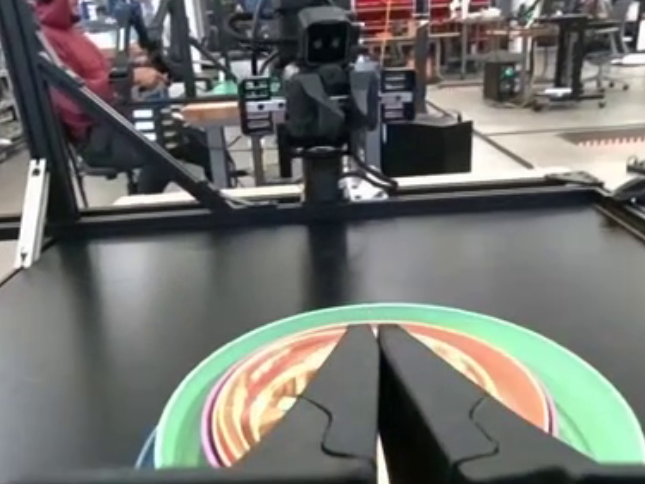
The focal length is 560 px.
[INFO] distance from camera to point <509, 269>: 578 mm
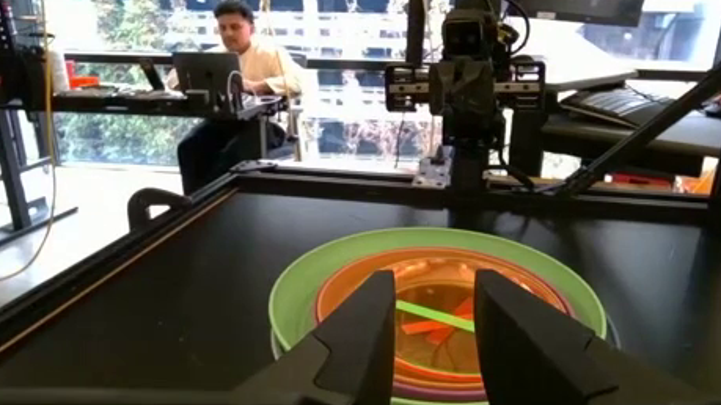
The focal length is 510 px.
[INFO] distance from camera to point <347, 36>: 3098 mm
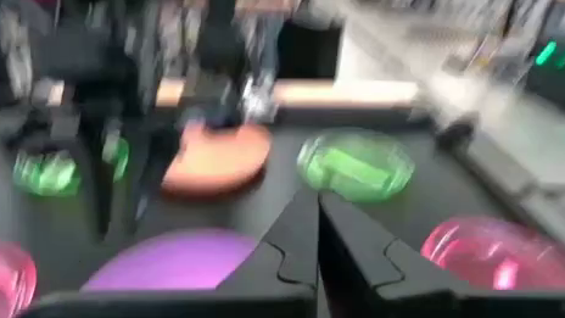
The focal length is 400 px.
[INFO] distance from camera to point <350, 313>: 74 mm
